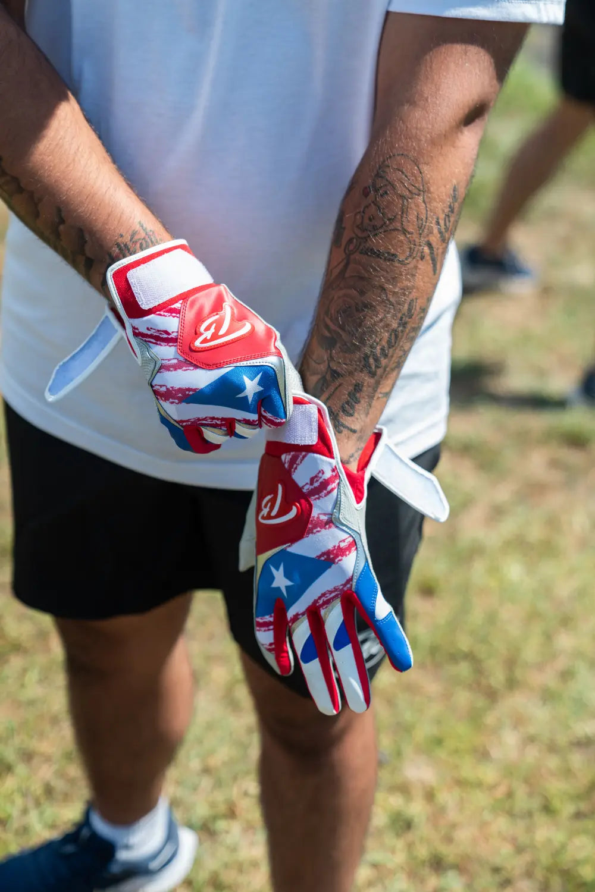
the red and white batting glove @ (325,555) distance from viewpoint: 39.3 in
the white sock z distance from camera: 54.1 in
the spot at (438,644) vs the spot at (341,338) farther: the spot at (438,644)
